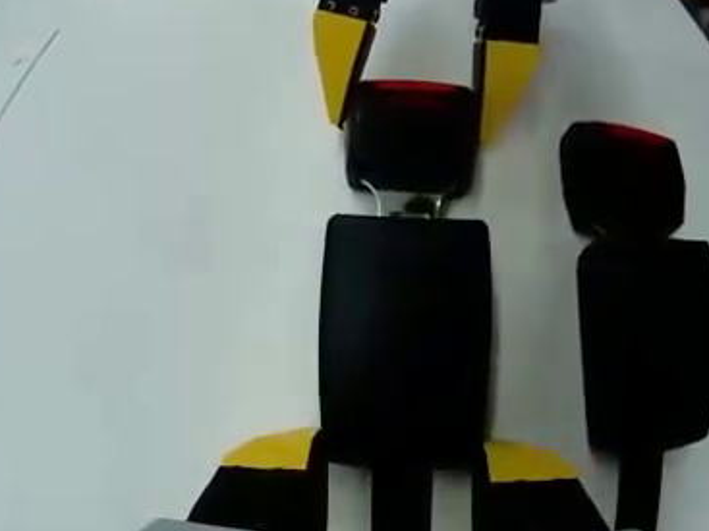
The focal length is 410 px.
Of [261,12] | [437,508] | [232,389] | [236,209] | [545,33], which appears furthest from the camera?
[261,12]

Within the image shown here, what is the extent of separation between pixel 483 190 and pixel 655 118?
4.83 inches

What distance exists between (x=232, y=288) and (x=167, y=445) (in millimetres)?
67

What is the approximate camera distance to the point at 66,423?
13.7cm

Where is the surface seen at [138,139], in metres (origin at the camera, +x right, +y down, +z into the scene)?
(-0.116, -0.064, 0.187)

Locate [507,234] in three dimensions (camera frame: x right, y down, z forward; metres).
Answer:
(0.060, -0.012, 0.153)

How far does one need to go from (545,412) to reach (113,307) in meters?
0.18

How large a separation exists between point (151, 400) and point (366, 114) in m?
0.14

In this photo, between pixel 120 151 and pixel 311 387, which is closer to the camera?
pixel 311 387

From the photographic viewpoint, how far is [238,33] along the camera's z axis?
21.2 cm

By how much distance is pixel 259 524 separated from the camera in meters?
0.07

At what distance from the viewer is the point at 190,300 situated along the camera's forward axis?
0.15 metres

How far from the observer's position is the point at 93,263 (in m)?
0.16

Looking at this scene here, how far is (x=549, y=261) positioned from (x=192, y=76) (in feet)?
0.68

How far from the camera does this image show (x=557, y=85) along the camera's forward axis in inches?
7.11

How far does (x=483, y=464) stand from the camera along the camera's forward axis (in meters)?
0.09

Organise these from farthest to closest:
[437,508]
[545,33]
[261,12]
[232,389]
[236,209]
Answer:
[261,12] → [545,33] → [236,209] → [232,389] → [437,508]

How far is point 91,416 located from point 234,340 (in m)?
0.08

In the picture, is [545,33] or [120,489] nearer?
[120,489]

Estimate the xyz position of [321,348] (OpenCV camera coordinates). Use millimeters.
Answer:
(-9, 24, 115)

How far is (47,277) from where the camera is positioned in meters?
0.16

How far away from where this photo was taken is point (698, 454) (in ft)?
0.36

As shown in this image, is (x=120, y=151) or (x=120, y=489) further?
(x=120, y=151)
